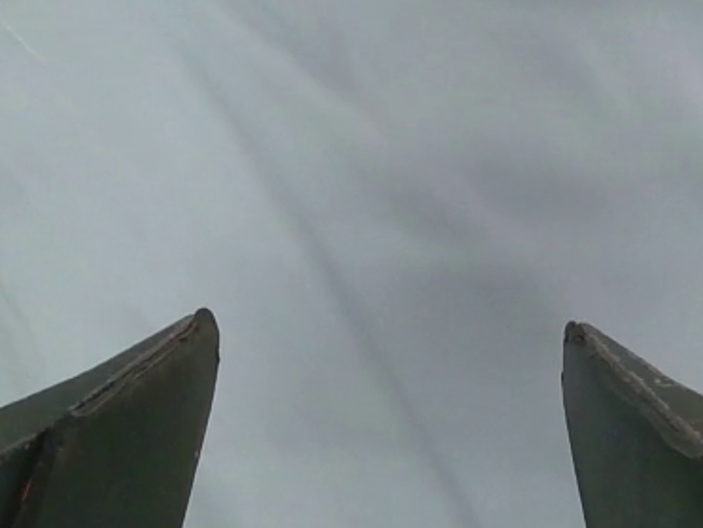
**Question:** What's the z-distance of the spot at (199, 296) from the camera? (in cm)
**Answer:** The camera is 28.7 centimetres from the spot at (199, 296).

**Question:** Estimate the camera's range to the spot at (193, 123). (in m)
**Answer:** Close to 0.279 metres.

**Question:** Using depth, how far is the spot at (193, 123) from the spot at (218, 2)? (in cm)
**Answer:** Looks like 4.5 centimetres.

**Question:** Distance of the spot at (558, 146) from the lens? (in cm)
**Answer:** Around 29.3 centimetres.

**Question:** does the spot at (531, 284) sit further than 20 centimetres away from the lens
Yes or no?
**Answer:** yes

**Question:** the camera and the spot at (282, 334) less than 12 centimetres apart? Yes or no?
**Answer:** no

